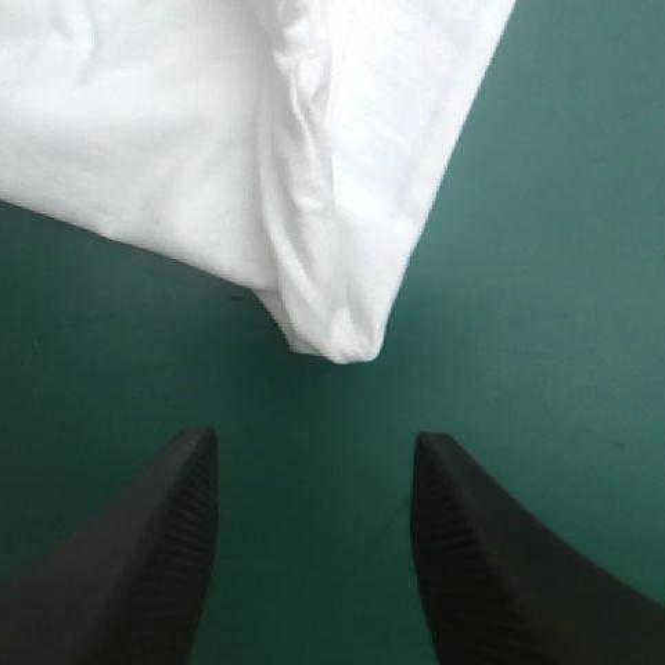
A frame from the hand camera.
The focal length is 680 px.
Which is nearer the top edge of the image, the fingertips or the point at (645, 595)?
The fingertips are closer to the top edge than the point at (645, 595).
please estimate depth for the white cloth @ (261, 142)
The white cloth has a depth from the camera of 18.5 centimetres.
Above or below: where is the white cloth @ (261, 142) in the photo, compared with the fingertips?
The white cloth @ (261, 142) appears above the fingertips in the photo.
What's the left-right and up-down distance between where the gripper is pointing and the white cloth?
To point right at the white cloth, I need to shift 1.4 centimetres to the left and 4.8 centimetres up.
